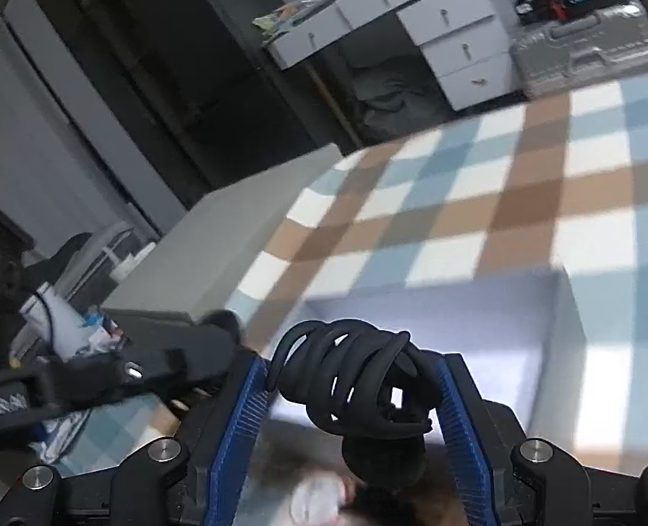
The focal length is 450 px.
Prompt: please estimate depth for the box at [450, 326]
A. 0.26 m
B. 0.51 m
Response: A.

Prompt: Which is nearer to the camera, would you say: the spot at [309, 209] or the spot at [164, 222]?
A. the spot at [309, 209]
B. the spot at [164, 222]
Response: A.

Prompt: dist the spot at [240, 19] to the box at [450, 326]?
A. 1.11 m
B. 1.98 m
Response: B.

Prompt: Camera distance of the spot at [329, 126]?
A. 3.29 m
B. 2.09 m
C. 5.18 m
D. 1.33 m
Response: B.

